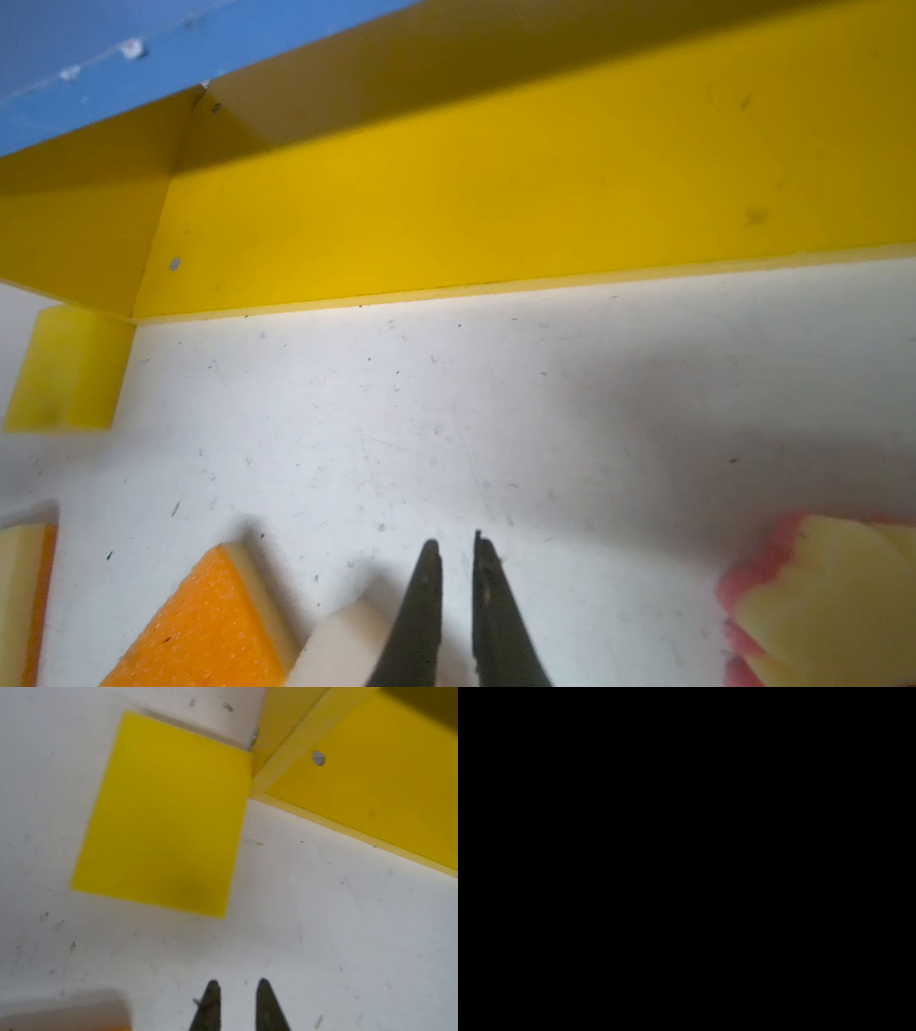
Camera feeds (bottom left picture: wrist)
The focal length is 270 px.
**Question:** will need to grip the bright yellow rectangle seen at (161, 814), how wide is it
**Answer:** About 70 millimetres across.

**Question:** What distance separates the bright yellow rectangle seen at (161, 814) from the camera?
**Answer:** It's about 132 millimetres away.

